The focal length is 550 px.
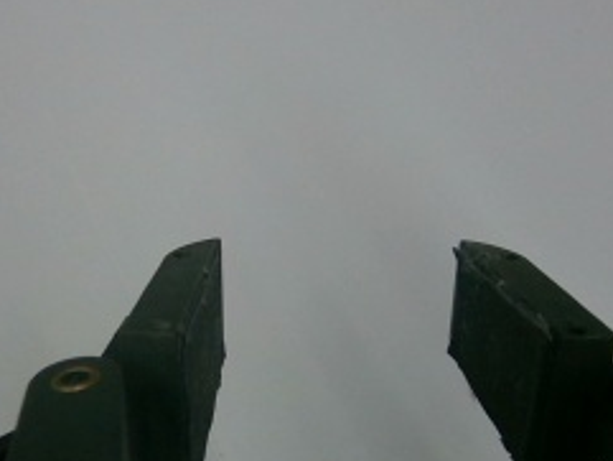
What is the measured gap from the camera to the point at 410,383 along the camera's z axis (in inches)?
8.95

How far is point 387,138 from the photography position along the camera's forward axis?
283mm

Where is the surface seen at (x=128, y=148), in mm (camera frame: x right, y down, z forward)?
(-89, -41, 276)

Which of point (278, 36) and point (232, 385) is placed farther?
point (278, 36)

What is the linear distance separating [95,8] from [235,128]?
12.0cm

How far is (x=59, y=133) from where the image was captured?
0.915 ft

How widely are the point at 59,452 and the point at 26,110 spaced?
0.896 ft

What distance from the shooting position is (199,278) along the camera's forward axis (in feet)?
0.282

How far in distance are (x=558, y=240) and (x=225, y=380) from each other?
0.540 ft

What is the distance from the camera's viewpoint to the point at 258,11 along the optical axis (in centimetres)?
32.2

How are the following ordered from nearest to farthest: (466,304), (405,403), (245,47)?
1. (466,304)
2. (405,403)
3. (245,47)

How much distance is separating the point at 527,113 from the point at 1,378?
280mm

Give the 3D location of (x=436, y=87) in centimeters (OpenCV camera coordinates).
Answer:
(6.9, -7.6, 30.0)

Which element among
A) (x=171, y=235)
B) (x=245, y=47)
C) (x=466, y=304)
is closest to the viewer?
(x=466, y=304)

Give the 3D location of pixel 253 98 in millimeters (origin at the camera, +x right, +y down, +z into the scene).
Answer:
(-28, -69, 293)

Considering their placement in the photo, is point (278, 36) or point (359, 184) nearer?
point (359, 184)

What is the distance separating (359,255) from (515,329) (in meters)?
0.175

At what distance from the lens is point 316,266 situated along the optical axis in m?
0.250

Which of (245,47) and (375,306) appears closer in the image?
(375,306)

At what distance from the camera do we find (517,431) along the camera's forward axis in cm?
7.7

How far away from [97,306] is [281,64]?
160 mm

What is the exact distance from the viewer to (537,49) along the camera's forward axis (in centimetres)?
31.5

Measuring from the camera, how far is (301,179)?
271mm
